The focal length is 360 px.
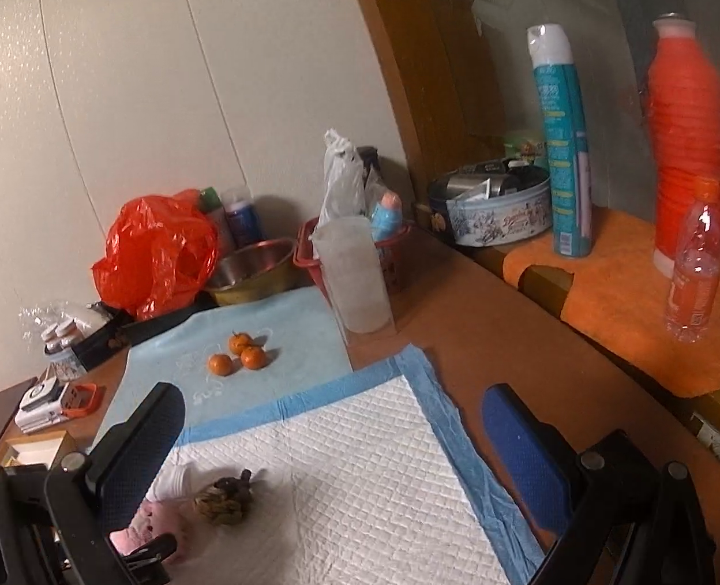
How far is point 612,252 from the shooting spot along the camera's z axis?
44.6cm

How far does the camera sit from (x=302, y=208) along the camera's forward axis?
2.737 ft

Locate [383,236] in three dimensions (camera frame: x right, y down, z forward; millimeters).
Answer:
(34, -78, 494)

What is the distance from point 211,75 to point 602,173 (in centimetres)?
102.0

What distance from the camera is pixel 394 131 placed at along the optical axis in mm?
813

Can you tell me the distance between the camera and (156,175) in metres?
0.704

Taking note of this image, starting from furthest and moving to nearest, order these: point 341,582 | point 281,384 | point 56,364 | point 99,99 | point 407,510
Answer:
point 99,99 > point 56,364 > point 281,384 > point 407,510 > point 341,582

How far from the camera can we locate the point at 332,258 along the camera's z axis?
0.424m

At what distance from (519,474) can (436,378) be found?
28.3 cm

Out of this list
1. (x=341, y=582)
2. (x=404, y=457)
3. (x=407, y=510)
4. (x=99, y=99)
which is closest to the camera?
(x=341, y=582)

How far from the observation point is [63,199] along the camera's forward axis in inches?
25.32

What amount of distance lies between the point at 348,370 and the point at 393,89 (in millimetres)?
646

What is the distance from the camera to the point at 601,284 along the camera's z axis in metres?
0.397

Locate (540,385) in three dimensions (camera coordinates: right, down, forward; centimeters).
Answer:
(18.2, 9.4, 31.7)

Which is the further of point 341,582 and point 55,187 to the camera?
point 55,187

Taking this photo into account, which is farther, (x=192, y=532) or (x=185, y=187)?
(x=185, y=187)

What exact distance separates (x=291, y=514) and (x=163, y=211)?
53.1 cm

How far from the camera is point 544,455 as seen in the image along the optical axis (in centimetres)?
7.3

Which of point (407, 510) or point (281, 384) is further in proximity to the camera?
point (281, 384)

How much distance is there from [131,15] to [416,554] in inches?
42.07

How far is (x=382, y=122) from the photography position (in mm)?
796

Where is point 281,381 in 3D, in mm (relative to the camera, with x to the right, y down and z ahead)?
(-97, 113, 432)

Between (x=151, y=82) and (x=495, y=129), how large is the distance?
0.829 m
